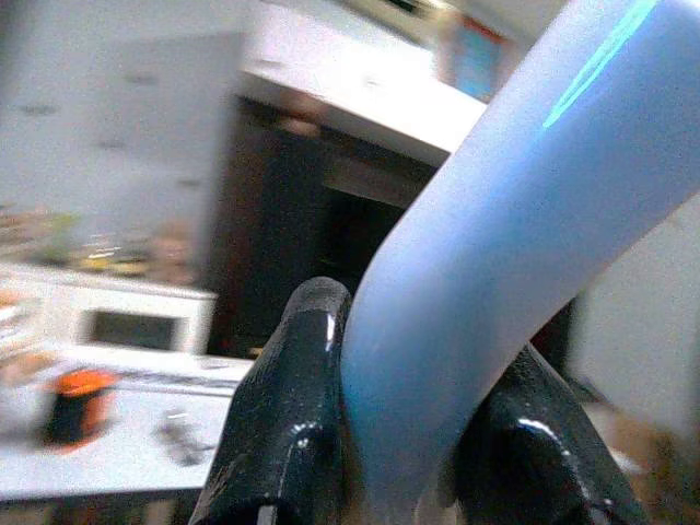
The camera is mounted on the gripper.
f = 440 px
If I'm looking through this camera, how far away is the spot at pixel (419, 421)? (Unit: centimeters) 6.1
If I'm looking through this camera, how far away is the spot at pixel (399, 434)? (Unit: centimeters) 6.1
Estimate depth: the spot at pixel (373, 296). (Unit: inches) 2.4
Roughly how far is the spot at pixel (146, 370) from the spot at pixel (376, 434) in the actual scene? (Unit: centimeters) 90.6
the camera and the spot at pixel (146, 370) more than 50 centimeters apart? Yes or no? yes
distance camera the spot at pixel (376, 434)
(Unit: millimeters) 61
